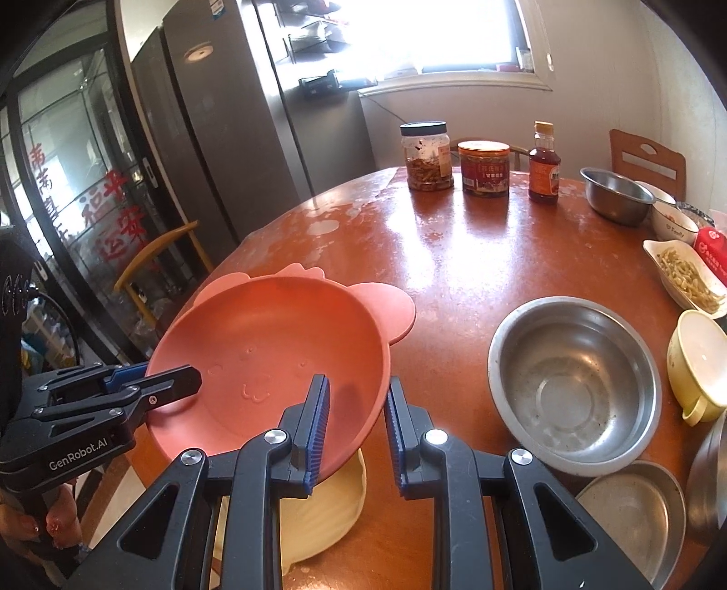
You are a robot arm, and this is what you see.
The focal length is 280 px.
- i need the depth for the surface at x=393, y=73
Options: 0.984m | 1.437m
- 0.984m
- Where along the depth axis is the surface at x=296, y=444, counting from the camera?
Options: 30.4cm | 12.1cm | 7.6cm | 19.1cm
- 7.6cm
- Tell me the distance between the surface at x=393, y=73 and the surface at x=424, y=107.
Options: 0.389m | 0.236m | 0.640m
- 0.236m
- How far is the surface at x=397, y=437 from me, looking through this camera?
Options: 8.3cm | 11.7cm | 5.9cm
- 8.3cm
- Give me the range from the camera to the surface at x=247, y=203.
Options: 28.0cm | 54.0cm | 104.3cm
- 104.3cm
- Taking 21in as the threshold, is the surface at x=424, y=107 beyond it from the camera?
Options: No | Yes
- Yes
